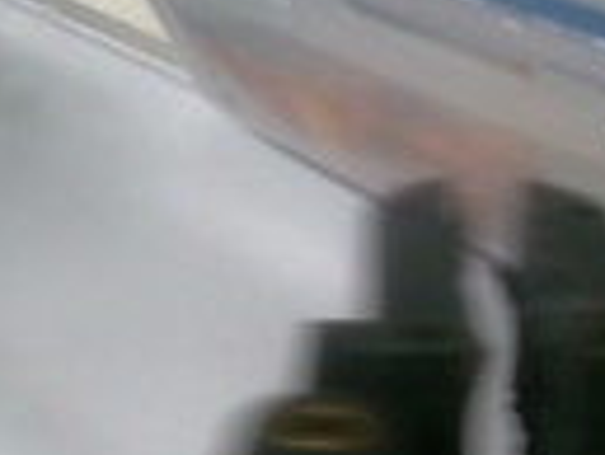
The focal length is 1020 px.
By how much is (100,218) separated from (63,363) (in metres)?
0.04

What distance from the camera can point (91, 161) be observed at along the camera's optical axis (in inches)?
9.70

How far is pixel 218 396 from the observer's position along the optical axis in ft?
0.64

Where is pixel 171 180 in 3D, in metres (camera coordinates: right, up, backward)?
(-0.029, 0.011, -0.235)

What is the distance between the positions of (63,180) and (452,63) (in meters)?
0.14

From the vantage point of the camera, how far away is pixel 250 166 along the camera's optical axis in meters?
0.23

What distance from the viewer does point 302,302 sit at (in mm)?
203

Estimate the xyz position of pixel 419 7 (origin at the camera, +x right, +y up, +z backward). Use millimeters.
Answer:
(16, 29, -133)

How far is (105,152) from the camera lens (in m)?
0.25

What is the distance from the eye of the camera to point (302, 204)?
0.22 metres

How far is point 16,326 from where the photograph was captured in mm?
221

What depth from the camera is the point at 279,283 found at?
0.21 m

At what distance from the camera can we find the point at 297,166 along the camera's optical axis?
22.5 centimetres

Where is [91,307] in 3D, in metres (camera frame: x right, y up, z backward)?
(-0.044, -0.017, -0.218)

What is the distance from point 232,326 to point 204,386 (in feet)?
0.04
